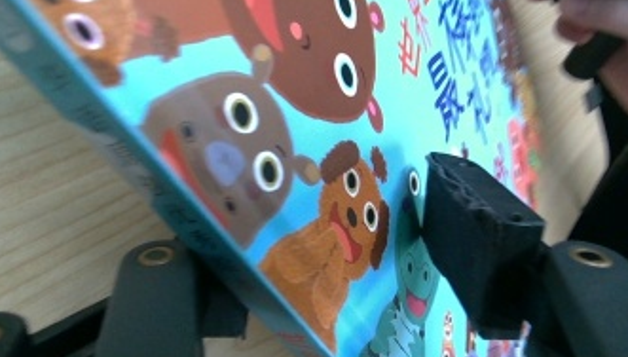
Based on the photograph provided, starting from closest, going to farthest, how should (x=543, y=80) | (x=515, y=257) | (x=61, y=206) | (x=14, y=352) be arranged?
(x=14, y=352) → (x=515, y=257) → (x=61, y=206) → (x=543, y=80)

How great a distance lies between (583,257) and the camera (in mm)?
72

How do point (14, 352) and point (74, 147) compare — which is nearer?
point (14, 352)

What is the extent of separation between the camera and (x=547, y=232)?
33.6cm

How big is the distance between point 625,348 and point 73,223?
121mm

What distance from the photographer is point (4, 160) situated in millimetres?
102

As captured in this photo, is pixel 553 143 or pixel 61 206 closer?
pixel 61 206

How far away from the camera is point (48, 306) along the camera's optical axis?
0.347 feet

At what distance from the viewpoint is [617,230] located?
41.3 cm

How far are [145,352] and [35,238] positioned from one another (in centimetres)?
7.4

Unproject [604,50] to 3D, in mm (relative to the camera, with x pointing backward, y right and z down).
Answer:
(-282, 196, -87)

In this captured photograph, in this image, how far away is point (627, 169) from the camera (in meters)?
0.405

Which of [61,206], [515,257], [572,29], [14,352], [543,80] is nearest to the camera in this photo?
[14,352]

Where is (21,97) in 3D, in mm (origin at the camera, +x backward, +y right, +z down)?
(-106, -77, -21)

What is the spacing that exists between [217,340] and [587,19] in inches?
10.78

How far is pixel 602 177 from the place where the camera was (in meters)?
0.418

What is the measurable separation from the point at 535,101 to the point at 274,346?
303 millimetres

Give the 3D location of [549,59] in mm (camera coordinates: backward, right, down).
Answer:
(-373, 211, -106)

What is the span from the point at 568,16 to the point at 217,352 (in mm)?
274

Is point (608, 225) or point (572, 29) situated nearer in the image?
point (572, 29)

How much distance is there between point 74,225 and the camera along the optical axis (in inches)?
4.40

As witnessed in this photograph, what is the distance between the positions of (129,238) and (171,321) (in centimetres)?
7.3

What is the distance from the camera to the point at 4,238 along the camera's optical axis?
0.101 meters
